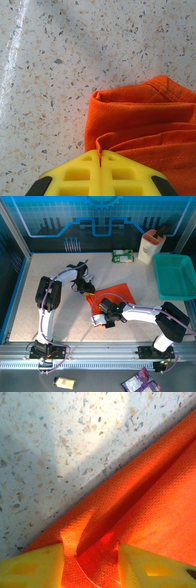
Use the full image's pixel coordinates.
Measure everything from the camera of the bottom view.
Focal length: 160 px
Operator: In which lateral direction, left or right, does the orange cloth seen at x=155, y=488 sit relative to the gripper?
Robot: Right.
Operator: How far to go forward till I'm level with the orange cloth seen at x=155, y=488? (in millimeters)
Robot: 23 mm.
